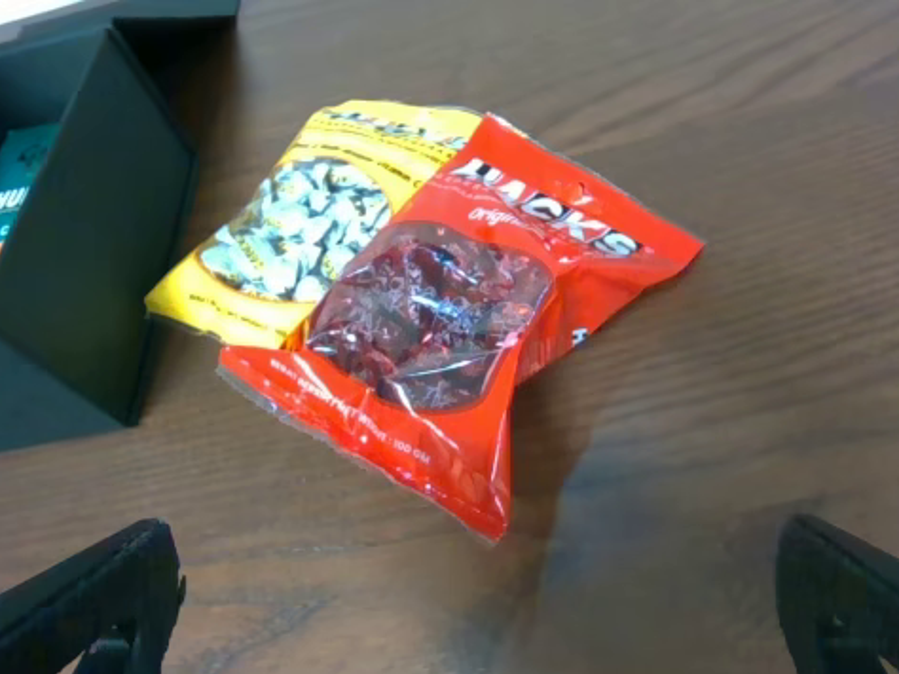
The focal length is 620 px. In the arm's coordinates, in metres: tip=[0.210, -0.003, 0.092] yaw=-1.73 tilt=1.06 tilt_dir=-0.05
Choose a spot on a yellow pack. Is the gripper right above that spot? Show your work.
Yellow pack: at (368, 150)
Spot straight below the gripper: (537, 664)
Gap right in the image: about -0.062 m
Gap up in the image: about 0.211 m
Image right, in the arm's axes = (cos(yaw), sin(yaw)) = (cos(-1.73), sin(-1.73)) = (-0.159, -0.987)
Image up, in the arm's axes = (-sin(yaw), cos(yaw)) = (0.987, -0.159)
Move = gap right * image right + gap up * image up = -0.062 * (-0.159, -0.987) + 0.211 * (0.987, -0.159) = (0.218, 0.028) m
Target = tip + move = (0.210, -0.003) + (0.218, 0.028) = (0.428, 0.025) m
Distance to move = sqrt(0.218^2 + 0.028^2) = 0.220 m
Lined up (within 0.02 m)? 0.220 >= 0.02, so no
